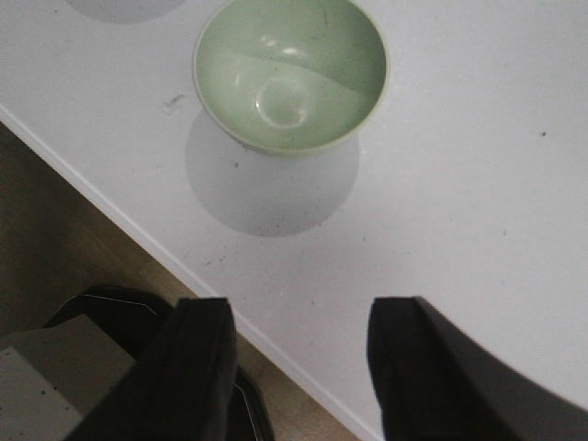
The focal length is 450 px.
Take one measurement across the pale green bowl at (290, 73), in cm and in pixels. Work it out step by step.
Actual span ≈ 12.8 cm
Edges: (195, 77), (386, 77)
Span in the image = 386 − 195 = 191 px
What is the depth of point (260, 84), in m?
0.367
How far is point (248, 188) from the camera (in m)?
0.347
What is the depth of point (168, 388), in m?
0.080
